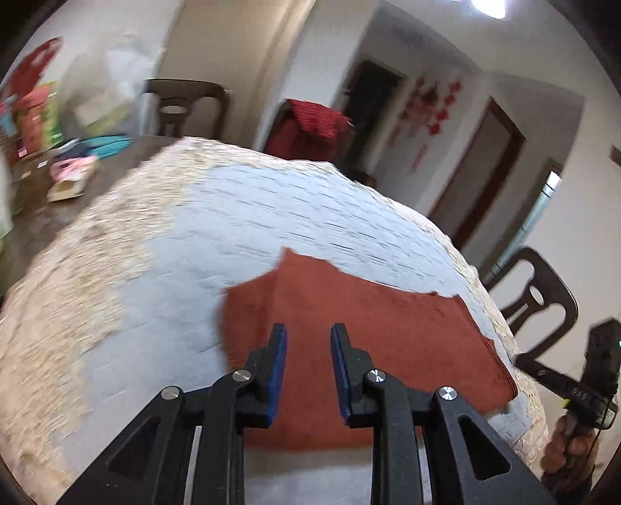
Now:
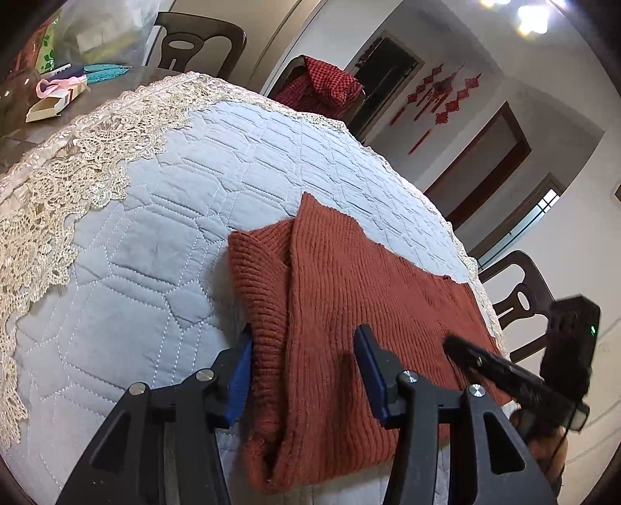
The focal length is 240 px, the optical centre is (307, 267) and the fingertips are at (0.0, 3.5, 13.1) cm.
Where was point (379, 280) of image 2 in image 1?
[354, 309]
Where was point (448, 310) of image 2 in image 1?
[433, 323]
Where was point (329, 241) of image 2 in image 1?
[302, 284]
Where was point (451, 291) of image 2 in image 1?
[437, 305]
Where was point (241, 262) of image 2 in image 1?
[233, 310]
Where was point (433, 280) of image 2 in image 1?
[415, 299]
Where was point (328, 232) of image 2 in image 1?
[304, 276]
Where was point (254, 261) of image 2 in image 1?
[243, 308]
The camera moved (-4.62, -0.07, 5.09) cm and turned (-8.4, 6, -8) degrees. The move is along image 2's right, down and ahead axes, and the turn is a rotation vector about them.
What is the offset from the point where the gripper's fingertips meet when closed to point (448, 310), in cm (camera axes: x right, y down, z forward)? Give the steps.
Same point in image 1: (433, 323)
Lens distortion: too large to triangulate
Estimated depth ~ 24.2 cm
Right of the camera ~ 16.6 cm
Down from the camera ~ 5.0 cm
From the fingertips = (right, down, depth) - fingertips = (16.6, 5.0, 24.2) - (0.0, 3.5, 13.1) = (16.6, 1.5, 11.1) cm
Is that point where the fingertips would close? no
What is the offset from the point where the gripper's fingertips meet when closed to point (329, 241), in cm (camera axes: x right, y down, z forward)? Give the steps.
Same point in image 1: (302, 284)
Lens distortion: small
Corrected for the turn = (302, 284) rotated by (8.4, -6, 8) degrees = (277, 246)
Shift in x = 277 - 329 = -52 px
Pixels from centre = 277 - 307 = -30 px
Depth = (focal length * move right - pixels from centre * move ahead) / shift = (240 * (-4.62) - (-30) * 5.09) / (-52) = (-1108.8 - (-152.7)) / (-52) = -956.1 / (-52) = 18.4 cm
Right of the camera = (x - centre x) * depth / focal length = (329 - 307) * 18.4 / 240 = 1.7 cm
Down from the camera = (y - centre y) * depth / focal length = (241 - 267) * 18.4 / 240 = -2.0 cm
From the fingertips = (right, down, depth) - fingertips = (1.7, -2.0, 18.4) - (0.0, 3.5, 13.1) = (1.7, -5.5, 5.3) cm
Is that point where the fingertips would close? no
